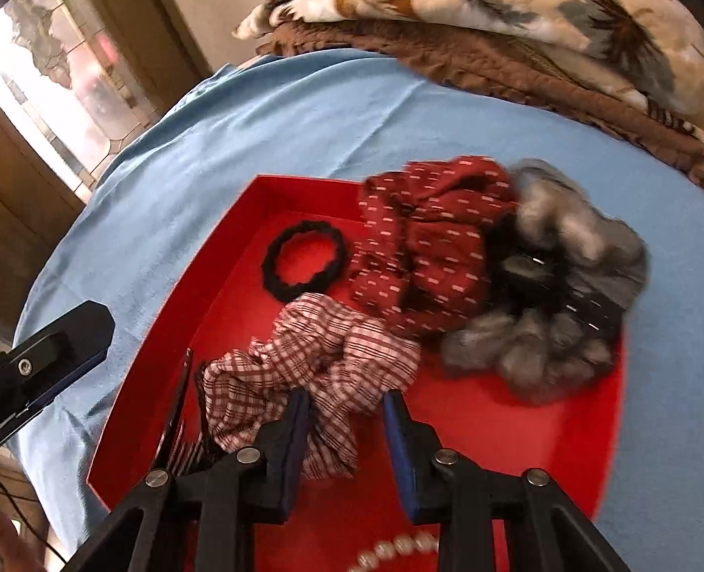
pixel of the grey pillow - grey pillow not visible
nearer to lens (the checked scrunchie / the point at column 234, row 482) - the point at column 234, row 482
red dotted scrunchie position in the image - column 429, row 251
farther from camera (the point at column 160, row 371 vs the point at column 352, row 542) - the point at column 160, row 371
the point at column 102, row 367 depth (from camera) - 180 millimetres
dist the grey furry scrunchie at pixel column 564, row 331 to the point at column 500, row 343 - 30 millimetres
